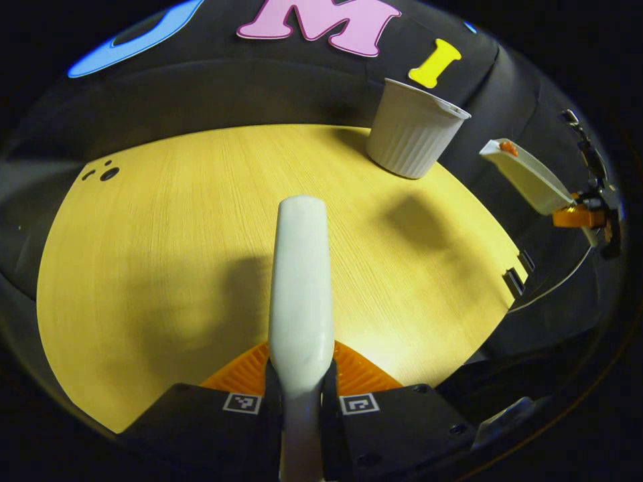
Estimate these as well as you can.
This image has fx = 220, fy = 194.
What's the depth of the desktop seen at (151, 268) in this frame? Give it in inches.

approx. 8.3 in

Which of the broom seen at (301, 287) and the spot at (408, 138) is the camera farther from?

the spot at (408, 138)

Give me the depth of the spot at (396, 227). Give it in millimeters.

approx. 362 mm

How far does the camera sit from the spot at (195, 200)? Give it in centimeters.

approx. 29.7 cm

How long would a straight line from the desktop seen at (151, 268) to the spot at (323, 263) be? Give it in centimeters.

approx. 23.5 cm

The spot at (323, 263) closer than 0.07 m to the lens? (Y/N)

N

